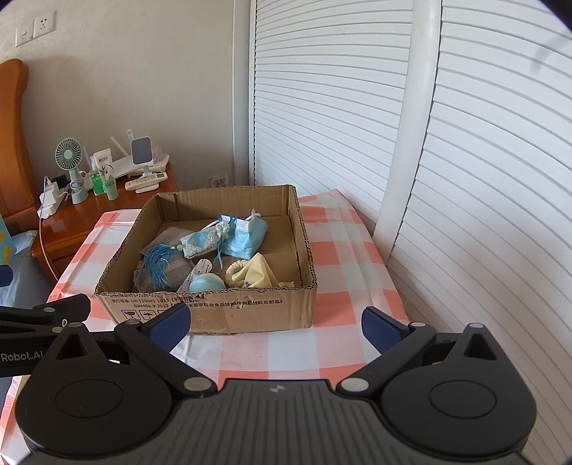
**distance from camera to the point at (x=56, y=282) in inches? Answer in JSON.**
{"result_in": 22.6}

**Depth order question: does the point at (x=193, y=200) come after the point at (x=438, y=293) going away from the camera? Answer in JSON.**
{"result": true}

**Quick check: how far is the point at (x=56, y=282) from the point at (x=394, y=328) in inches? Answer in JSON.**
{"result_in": 33.2}

